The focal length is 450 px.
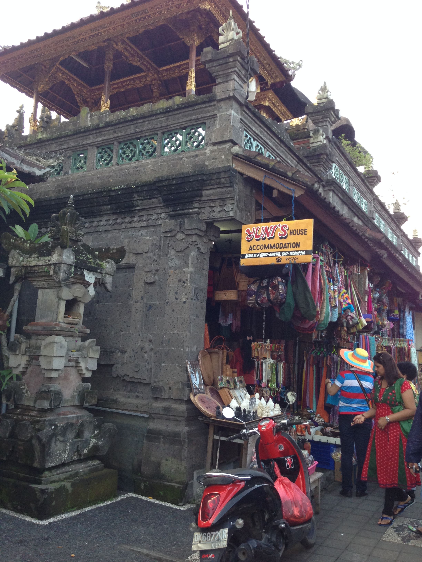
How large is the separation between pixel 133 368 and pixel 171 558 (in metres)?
3.10

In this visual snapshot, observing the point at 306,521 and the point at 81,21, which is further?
the point at 81,21

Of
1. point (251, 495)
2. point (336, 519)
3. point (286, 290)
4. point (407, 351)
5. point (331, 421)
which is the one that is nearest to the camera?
point (251, 495)

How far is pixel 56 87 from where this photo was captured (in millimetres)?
12391

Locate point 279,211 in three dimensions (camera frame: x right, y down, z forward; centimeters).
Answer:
(111, -112, 720)

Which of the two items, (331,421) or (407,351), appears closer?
(331,421)

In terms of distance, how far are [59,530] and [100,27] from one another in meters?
9.05

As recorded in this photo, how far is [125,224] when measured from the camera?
25.1 feet

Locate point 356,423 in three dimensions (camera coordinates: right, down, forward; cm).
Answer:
(206, 203, 633)

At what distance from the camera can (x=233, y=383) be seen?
24.1 feet

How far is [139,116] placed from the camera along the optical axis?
7668mm

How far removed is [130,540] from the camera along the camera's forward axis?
4820 mm

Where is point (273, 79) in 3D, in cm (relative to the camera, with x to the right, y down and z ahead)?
(155, -498, 1105)

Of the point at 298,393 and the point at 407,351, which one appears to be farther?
the point at 407,351

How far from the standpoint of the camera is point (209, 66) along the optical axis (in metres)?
7.36

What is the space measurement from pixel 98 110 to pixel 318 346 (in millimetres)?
8898

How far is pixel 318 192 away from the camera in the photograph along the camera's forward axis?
6.56 meters

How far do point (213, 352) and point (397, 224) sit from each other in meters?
13.4

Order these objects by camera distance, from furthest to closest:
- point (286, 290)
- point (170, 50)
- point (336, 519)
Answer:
point (170, 50) → point (286, 290) → point (336, 519)

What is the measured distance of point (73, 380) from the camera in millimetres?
6156

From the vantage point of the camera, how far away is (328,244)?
8273mm

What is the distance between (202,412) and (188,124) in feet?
15.0

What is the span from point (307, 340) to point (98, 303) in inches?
155
